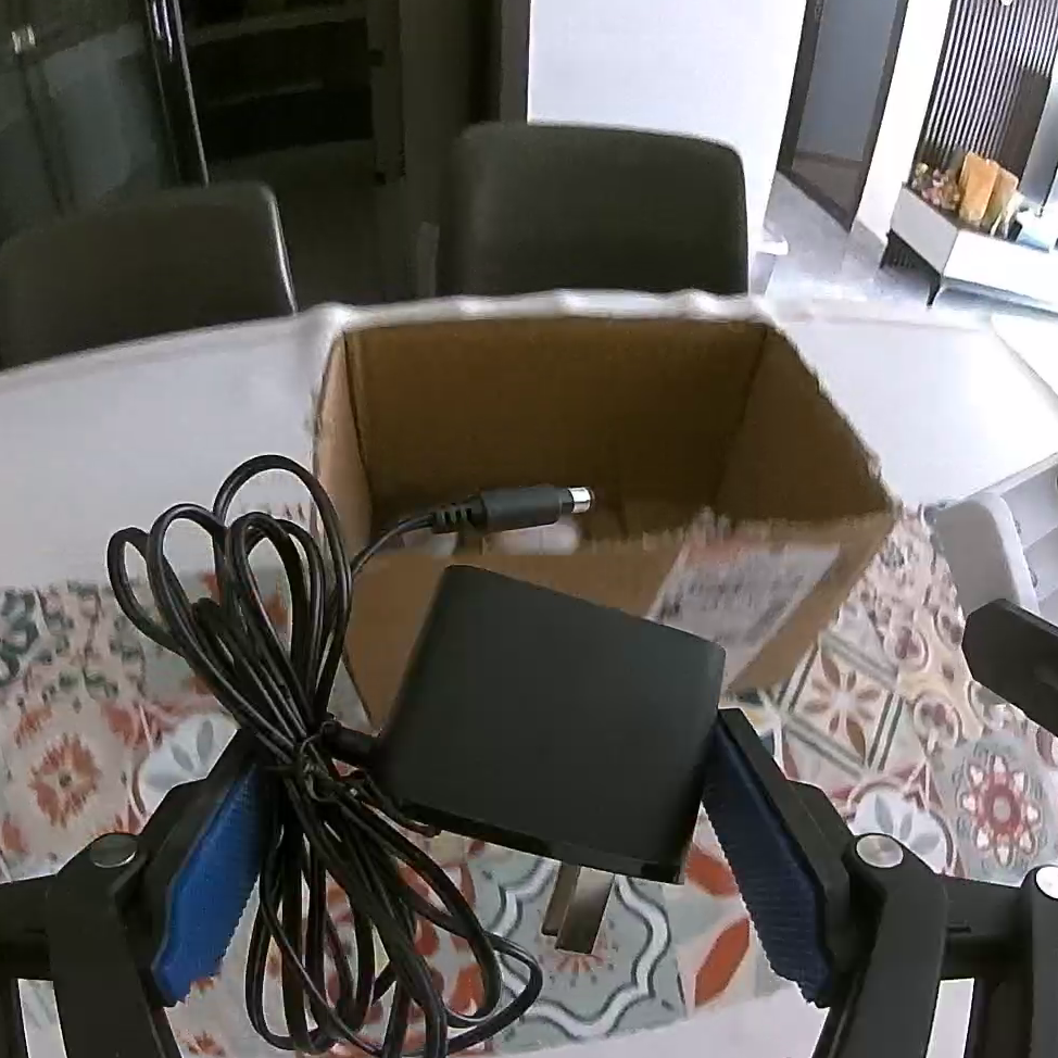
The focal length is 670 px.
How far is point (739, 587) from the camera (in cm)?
26.2
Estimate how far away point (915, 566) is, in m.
0.42
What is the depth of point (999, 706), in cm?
34.5
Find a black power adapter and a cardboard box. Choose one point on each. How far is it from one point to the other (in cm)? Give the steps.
Black power adapter: at (553, 721), depth ≈ 10.1 cm
Cardboard box: at (740, 506), depth ≈ 39.5 cm
Gap across the image ≈ 15.2 cm
Depth gap = 39.5 - 10.1 = 29.4 cm
Total distance = √(gap across the image² + depth gap²) = √(15.2² + 29.4²) = 33.1 cm
